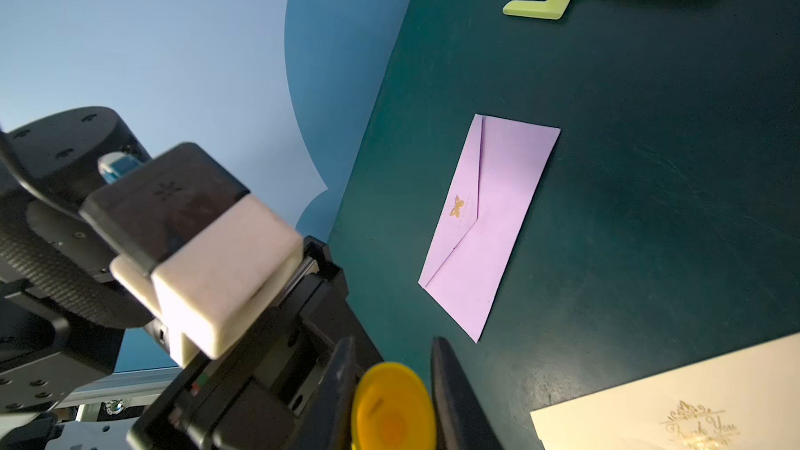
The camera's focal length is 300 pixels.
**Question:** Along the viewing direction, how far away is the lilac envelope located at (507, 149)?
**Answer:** 33.4 cm

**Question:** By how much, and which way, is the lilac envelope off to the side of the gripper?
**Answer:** 13.0 cm to the right

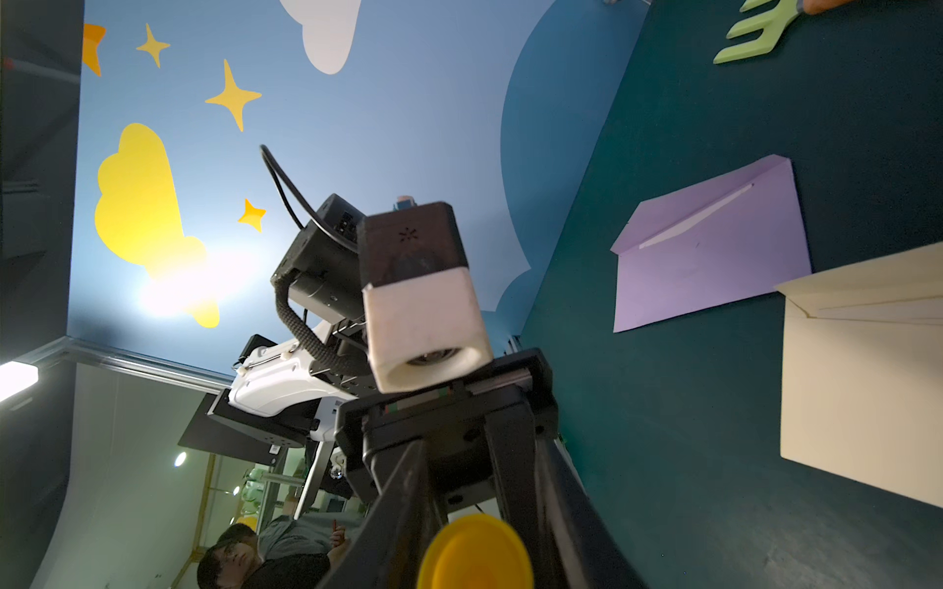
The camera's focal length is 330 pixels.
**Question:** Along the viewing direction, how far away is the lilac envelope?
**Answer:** 33.9 cm

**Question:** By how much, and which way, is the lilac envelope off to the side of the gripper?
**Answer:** 23.6 cm to the right

